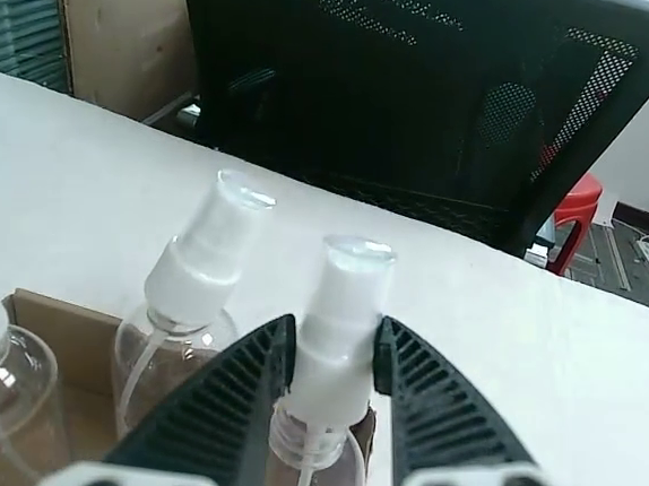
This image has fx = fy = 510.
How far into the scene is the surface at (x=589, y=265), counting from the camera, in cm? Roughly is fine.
173 cm
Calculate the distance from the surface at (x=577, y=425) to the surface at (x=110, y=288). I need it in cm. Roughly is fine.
29 cm
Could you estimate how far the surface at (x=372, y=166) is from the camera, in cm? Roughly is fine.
57 cm
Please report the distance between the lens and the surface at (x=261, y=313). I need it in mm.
322 mm
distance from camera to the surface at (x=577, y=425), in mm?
298 mm
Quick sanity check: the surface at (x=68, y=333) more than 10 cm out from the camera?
yes
